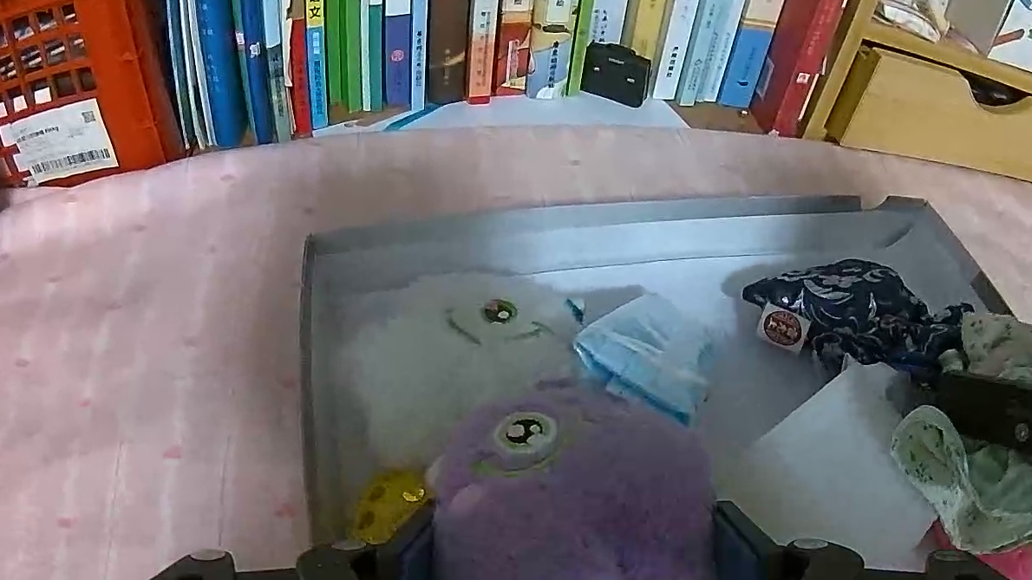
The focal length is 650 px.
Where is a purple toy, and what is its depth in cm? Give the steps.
Pixel: (576, 499)
Opposite edges: (435, 529), (710, 519)
Span in the image = √((710 - 435)² + (529 - 519)²) = 275 px
True span ≈ 5.6 cm
Distance = focal length × true span / span in the image = 650 × 5.6 / 275 = 13.2 cm
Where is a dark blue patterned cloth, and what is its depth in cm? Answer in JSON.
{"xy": [859, 308], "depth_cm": 23.1}
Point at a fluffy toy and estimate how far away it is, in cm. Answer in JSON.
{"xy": [455, 342], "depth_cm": 19.0}
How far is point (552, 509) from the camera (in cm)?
12.6
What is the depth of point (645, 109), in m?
0.372
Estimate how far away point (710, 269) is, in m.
0.275
